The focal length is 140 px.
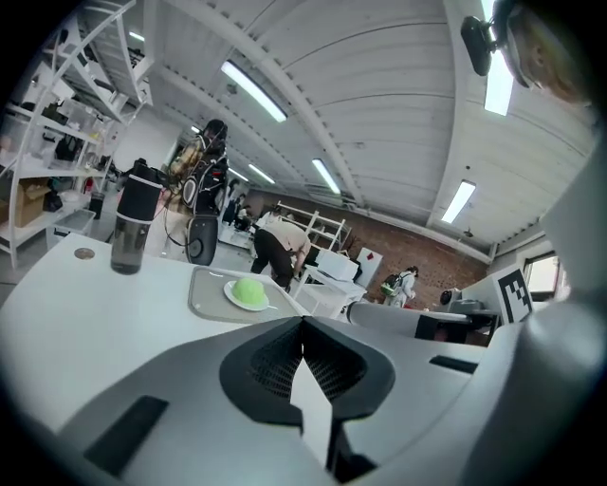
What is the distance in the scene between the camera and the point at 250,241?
3.921 meters

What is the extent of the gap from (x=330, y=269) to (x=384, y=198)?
2909mm

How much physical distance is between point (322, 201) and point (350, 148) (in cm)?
271.9

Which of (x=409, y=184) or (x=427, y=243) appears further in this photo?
(x=427, y=243)

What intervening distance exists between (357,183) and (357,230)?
4.473 feet

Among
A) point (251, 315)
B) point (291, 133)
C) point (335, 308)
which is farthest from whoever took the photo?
point (291, 133)

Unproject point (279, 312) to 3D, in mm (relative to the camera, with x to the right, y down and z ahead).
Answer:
(-73, 240, 474)

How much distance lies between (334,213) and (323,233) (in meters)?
1.016

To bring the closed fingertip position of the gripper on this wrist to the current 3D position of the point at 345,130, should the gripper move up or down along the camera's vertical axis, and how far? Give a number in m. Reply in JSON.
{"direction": "up", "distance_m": 1.863}

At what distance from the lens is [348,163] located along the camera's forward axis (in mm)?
2748

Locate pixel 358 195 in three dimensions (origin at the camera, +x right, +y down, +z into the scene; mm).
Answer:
(1584, -1350, 3705)

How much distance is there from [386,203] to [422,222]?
1.133m

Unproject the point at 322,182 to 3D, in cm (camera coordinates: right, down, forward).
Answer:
(70.5, -192.0, 428.4)

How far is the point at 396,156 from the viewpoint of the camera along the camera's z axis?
1.842 metres

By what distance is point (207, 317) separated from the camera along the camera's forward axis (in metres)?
0.292

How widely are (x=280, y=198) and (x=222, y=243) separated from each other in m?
3.704

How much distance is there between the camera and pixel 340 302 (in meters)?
1.284

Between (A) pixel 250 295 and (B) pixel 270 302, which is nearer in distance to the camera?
(A) pixel 250 295

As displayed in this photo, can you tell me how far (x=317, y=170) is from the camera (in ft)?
12.112

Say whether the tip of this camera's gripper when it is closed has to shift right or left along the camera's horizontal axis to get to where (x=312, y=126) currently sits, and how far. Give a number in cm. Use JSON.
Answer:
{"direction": "right", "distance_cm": 18.5}

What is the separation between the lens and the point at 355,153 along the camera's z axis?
2.326 metres

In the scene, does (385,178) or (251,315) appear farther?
(385,178)

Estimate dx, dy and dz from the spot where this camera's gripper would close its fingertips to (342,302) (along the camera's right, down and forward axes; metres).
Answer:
(0.392, 0.495, 1.167)

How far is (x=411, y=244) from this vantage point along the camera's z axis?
318.9 cm

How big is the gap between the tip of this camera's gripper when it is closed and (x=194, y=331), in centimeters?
29.1

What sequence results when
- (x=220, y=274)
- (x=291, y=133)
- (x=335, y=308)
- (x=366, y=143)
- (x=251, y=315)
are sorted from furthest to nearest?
(x=291, y=133)
(x=366, y=143)
(x=335, y=308)
(x=220, y=274)
(x=251, y=315)

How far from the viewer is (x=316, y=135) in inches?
81.52
